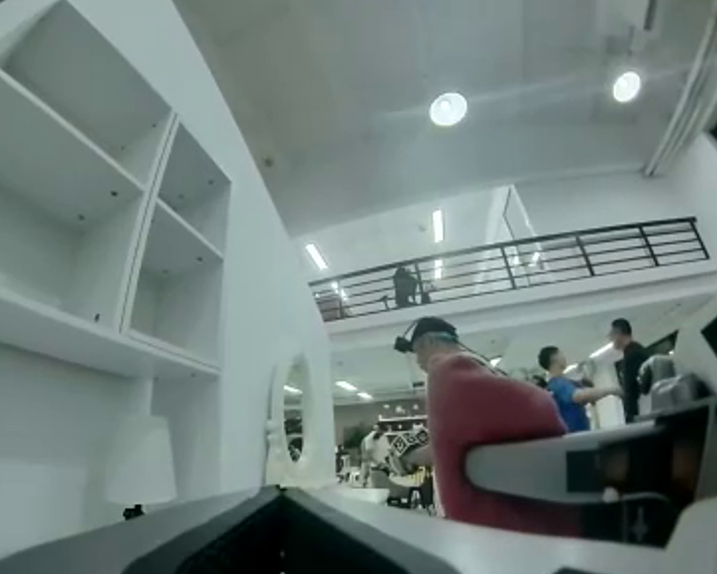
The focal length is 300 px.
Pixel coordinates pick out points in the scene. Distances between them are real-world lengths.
Judging from the image, how far is the point at [332, 124] from the point at [418, 217]?
2.32 m
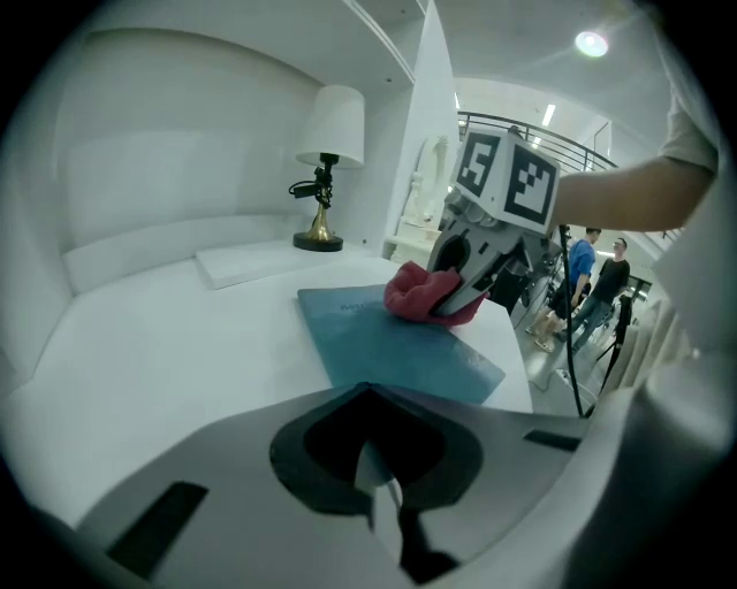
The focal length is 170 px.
Judging from the image, how far is the point at [439, 260] from the point at [407, 382]?
0.15 m
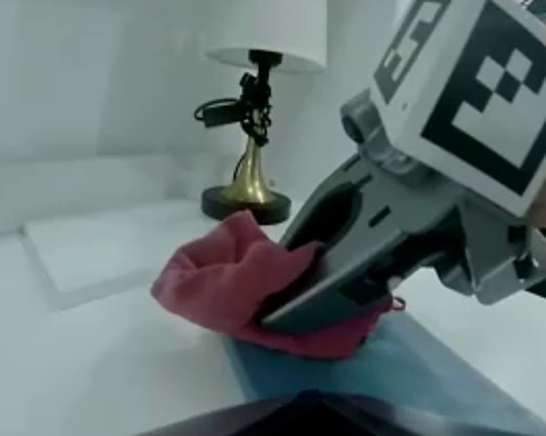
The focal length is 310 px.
Judging from the image, how far is the point at [404, 213] from the point at [94, 251]?
0.29 m
